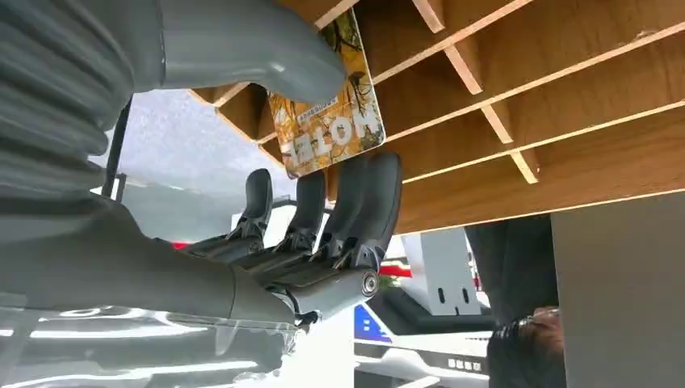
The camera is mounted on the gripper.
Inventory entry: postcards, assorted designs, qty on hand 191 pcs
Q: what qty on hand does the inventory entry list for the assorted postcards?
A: 191 pcs
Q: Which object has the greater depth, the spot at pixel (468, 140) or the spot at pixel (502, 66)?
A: spot at pixel (468, 140)
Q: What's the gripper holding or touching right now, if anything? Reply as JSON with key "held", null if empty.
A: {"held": "orange-yellow card with MOTEL printed on it"}
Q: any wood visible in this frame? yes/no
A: Yes, the divided rack.
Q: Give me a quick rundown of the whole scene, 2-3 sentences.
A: A dark grey robot hand has an orange-yellow card with large white lettering, next to a brown wooden rack split into compartments. A person in dark clothing is partly visible at the lower right. The background is bright, with a grey floor and some white, red and blue items.
